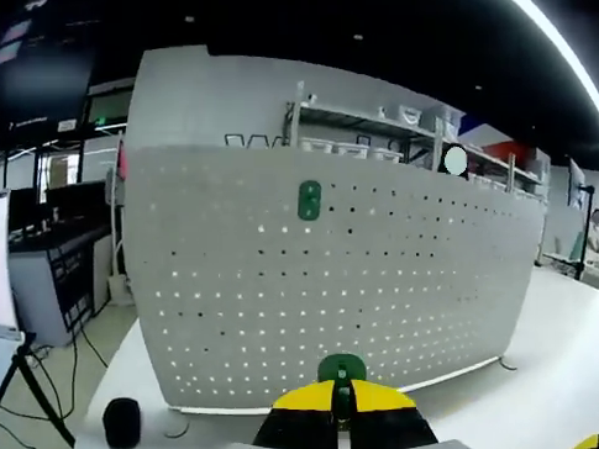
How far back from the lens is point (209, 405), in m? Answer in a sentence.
From the lens, point (209, 405) is about 0.31 m away.

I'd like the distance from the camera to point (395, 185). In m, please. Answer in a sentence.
The range from the camera to point (395, 185) is 0.31 m.

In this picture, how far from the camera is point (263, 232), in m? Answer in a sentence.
Point (263, 232) sits 0.29 m from the camera.

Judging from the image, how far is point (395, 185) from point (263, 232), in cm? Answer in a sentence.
The straight-line distance between point (395, 185) and point (263, 232) is 17 cm.

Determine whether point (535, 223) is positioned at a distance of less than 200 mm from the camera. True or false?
False.

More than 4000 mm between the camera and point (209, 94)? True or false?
False.

